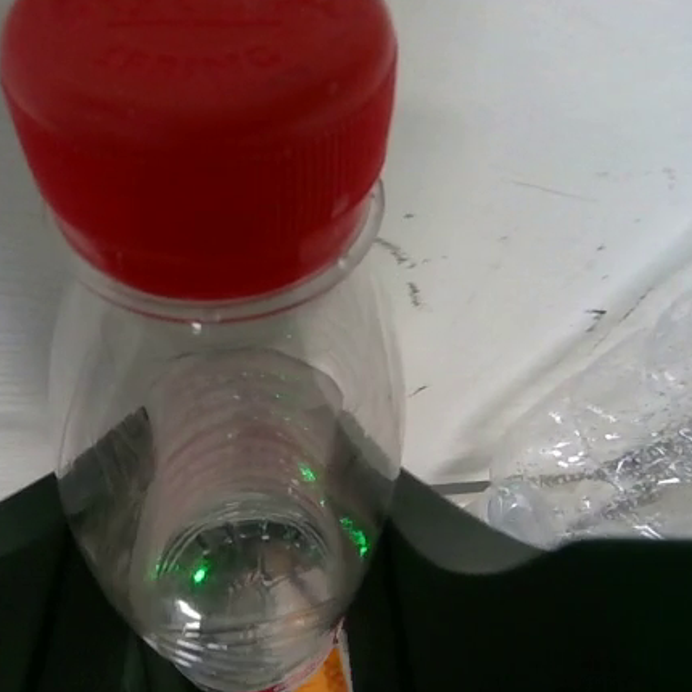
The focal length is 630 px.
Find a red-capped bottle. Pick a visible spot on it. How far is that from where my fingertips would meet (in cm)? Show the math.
Where the fingertips would meet: pixel (245, 419), depth: about 14.9 cm
Red-capped bottle: pixel (201, 98), depth: about 7.3 cm
Forward = object depth - fingertip depth = 7.3 - 14.9 = -7.6 cm
Right of the fingertips: about -0.2 cm
Down from the fingertips: about -4.6 cm
Straight-line distance = sqrt(forward^2 + right^2 + down^2) = sqrt((-7.6)^2 + (-0.2)^2 + (-4.6)^2) = 8.9 cm
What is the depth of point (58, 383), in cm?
14.7
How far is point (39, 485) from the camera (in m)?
0.096
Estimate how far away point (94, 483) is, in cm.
9.7
